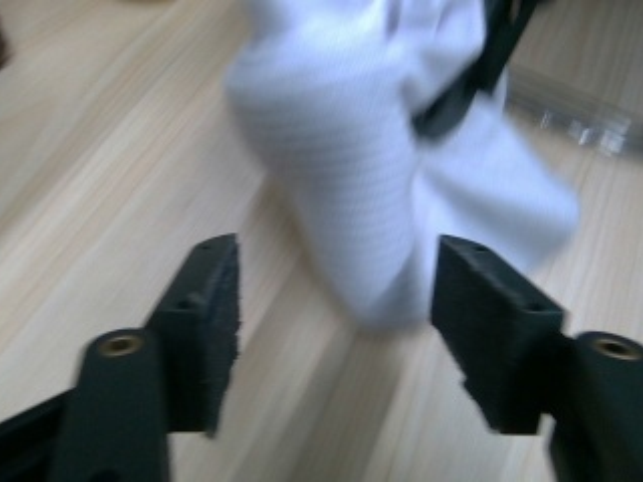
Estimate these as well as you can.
- Distance from camera: which is greater, the spot at pixel (238, 420) or the spot at pixel (193, 45)?
- the spot at pixel (193, 45)
- quick q: the spot at pixel (23, 183) farther from cam than the spot at pixel (501, 336)? Write 1 for yes and 0 for no.
- 1
- I'm trying to tell which is farther from the camera, the spot at pixel (65, 207) or the spot at pixel (314, 209).
- the spot at pixel (65, 207)
- How far does the camera sit from the spot at pixel (131, 300)?
- 12.2 cm
- Please give distance of the spot at pixel (23, 183) from the spot at pixel (501, 336).
- 14.3 cm
